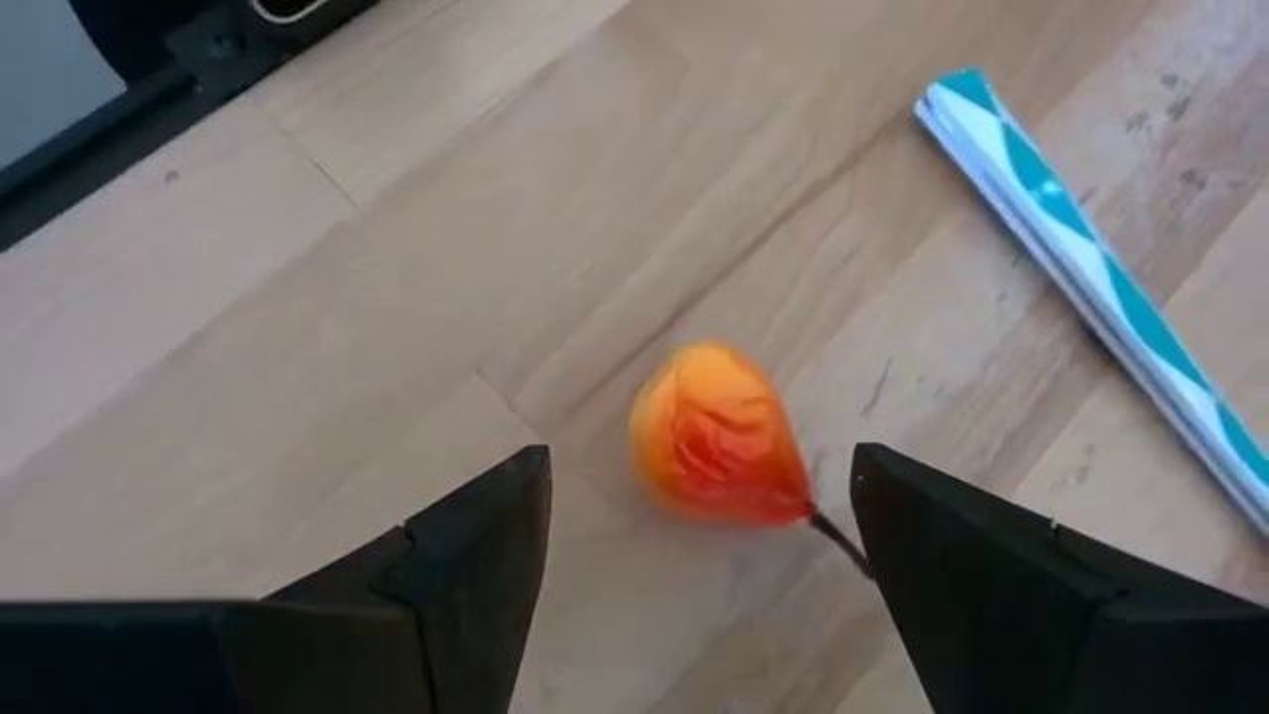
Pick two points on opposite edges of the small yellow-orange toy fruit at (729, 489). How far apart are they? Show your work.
Physical span: about 2.2 cm
Edges: (685, 515), (798, 450)
Span in the image = sqrt((798 - 685)^2 + (515 - 450)^2) = 130 px
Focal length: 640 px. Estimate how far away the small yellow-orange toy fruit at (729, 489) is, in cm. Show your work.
Depth = focal length * physical span / span in the image = 640 * 2.2 / 130 = 10.8 cm
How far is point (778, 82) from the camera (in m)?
0.154
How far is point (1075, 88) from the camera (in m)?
0.155
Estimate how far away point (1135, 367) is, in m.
0.130
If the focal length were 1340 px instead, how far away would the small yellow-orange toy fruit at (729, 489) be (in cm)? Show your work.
Depth = focal length * physical span / span in the image = 1340 * 2.2 / 130 = 22.7 cm
